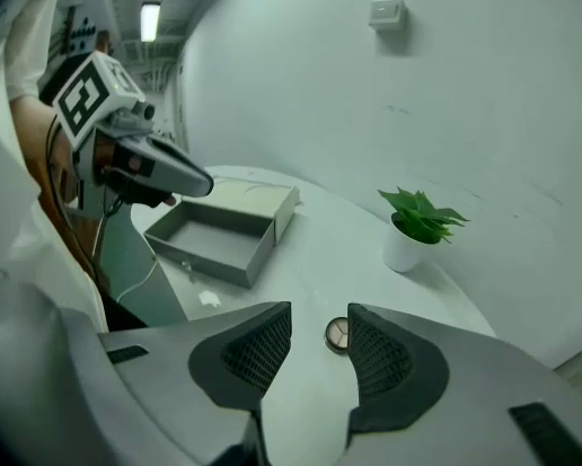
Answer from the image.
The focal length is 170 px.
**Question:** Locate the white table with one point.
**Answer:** (328,265)

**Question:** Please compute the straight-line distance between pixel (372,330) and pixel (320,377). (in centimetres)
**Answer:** 16.9 cm

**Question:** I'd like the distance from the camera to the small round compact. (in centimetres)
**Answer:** 21.0 cm

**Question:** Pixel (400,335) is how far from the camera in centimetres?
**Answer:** 6.2 cm

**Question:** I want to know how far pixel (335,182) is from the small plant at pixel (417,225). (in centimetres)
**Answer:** 37.5 cm

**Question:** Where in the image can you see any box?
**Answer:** (212,236)

